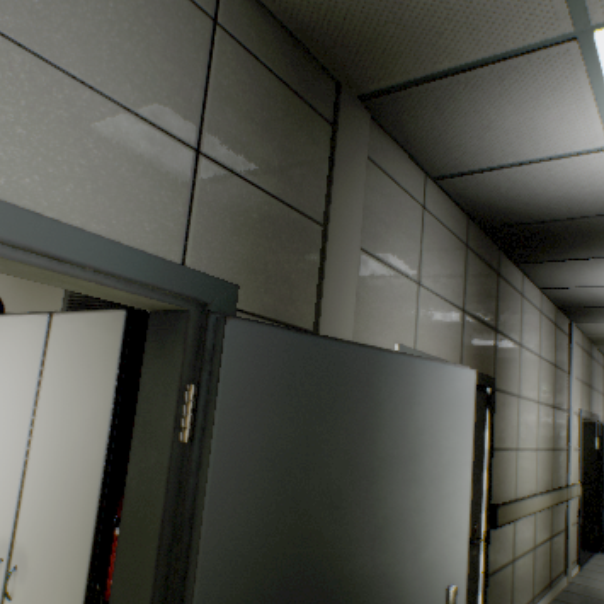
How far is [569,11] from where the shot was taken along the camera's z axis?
2071mm

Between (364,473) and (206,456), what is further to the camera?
(364,473)

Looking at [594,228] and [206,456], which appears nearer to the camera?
[206,456]

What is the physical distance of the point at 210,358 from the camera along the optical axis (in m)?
1.78

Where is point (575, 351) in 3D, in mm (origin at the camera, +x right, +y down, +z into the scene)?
(3805, 708, 7775)

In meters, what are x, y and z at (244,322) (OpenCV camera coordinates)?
(-0.20, 0.07, 1.81)

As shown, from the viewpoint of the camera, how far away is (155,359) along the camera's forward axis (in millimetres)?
1817

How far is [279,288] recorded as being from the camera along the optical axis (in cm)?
219

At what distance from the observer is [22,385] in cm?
266

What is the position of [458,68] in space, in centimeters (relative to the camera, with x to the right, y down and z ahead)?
(67, -101, 244)

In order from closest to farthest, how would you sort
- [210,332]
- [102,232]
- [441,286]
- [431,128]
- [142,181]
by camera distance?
[102,232] < [142,181] < [210,332] < [431,128] < [441,286]

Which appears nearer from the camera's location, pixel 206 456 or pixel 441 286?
pixel 206 456

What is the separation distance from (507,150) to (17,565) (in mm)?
3227

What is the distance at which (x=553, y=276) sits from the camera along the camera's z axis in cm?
540

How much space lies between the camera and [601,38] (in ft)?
7.14

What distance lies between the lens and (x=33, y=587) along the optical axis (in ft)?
7.45

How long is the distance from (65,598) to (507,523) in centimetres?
370

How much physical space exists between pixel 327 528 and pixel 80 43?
1.75 metres

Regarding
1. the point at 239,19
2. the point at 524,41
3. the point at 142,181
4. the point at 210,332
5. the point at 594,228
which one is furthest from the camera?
the point at 594,228

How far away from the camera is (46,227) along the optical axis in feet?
4.44

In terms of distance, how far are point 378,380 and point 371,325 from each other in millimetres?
645

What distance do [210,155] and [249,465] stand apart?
41.8 inches

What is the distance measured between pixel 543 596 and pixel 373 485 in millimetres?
4901
